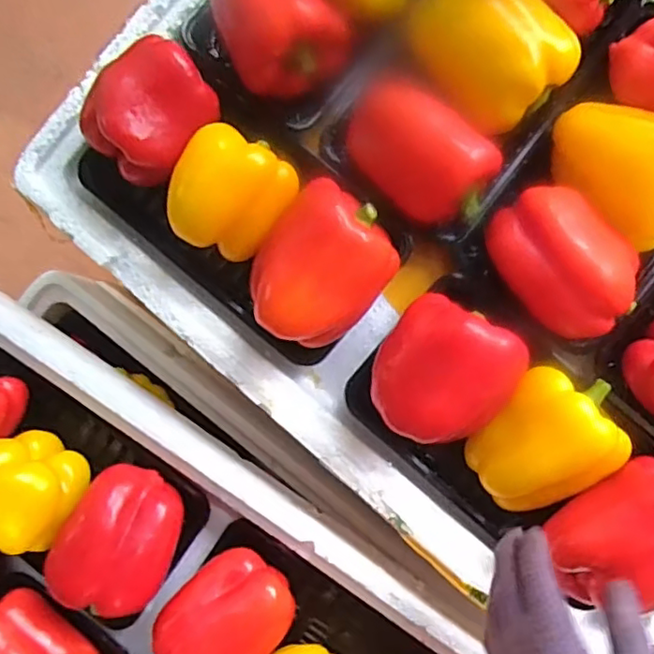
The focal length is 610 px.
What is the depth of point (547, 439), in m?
0.40
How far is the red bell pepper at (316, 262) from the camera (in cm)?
43.2
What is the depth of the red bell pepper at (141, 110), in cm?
44.7
